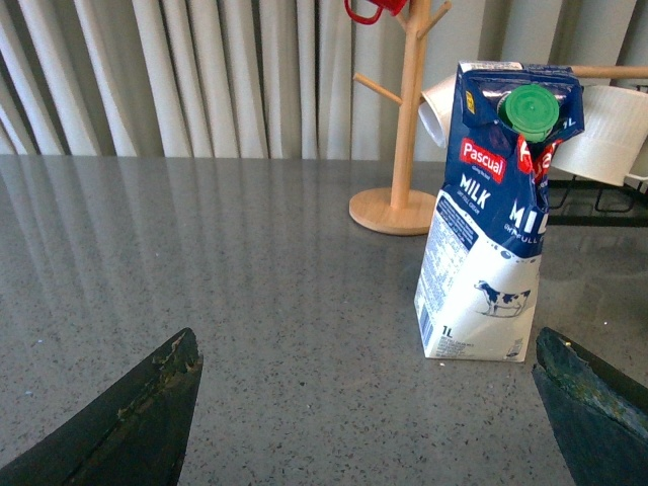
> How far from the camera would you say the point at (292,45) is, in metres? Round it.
0.63
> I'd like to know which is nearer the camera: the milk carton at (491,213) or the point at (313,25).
milk carton at (491,213)
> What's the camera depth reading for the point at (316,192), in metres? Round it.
0.59
